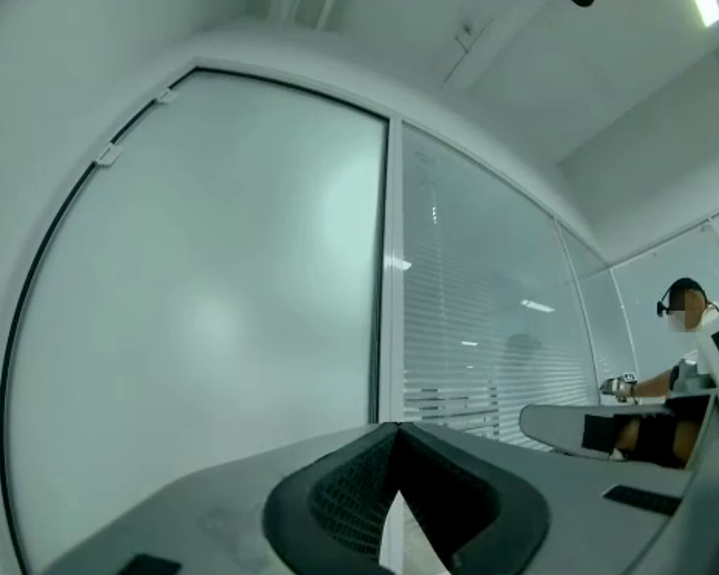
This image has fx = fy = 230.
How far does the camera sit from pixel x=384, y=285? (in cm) Pixel x=384, y=285 sits about 58.4 cm away.
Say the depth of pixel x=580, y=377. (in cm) Close to 78.6 cm.
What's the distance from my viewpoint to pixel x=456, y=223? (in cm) 80.8 cm.
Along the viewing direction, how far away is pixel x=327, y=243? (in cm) It's about 60.8 cm away.
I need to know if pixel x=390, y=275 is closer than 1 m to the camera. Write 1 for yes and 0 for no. 1
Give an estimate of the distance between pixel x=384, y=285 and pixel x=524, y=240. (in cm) My estimate is 87.7 cm.
